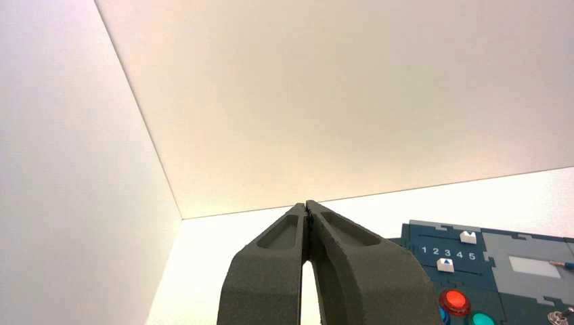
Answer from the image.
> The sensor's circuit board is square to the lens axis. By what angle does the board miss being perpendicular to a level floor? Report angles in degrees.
~33°
